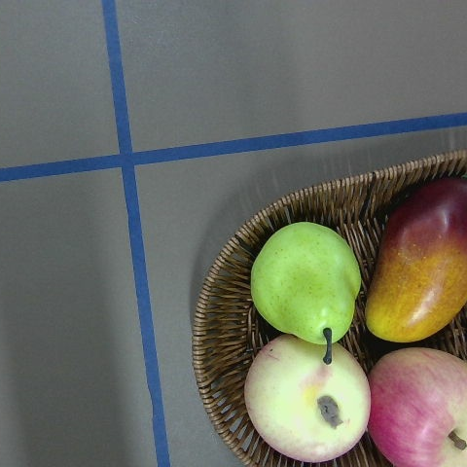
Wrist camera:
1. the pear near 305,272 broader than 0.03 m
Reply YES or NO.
YES.
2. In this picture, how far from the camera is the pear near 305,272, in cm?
Somewhere near 27.7 cm.
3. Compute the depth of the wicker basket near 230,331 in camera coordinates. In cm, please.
That's 34.1 cm.
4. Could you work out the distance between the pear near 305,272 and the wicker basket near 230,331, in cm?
That's roughly 9.1 cm.
